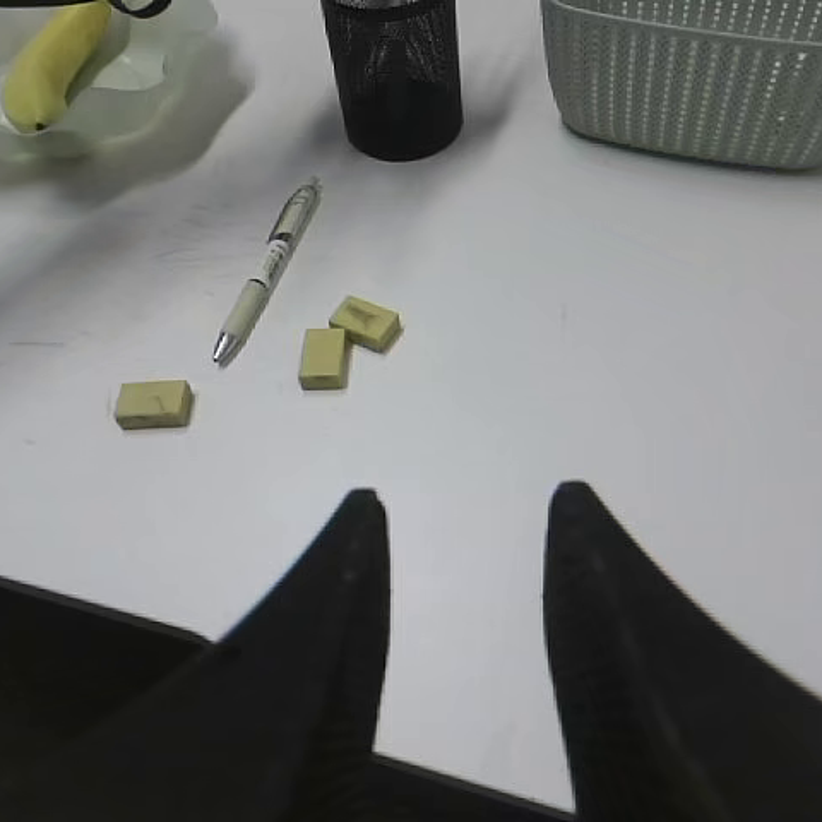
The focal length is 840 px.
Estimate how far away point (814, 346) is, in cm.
40.0
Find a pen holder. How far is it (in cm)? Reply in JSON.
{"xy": [393, 77], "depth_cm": 46.8}
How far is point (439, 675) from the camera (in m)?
0.32
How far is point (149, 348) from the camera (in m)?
0.42
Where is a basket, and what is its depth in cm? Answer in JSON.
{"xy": [714, 77], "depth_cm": 43.6}
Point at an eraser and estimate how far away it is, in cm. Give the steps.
Location: (324, 358)
Edge pixels: (301, 357), (347, 361)
Span in pixels = sqrt((347 - 301)^2 + (361 - 357)^2) = 46 px
Physical span ≈ 2.2 cm
Depth = focal length * physical span / span in pixels = 840 * 2.2 / 46 = 40.2 cm
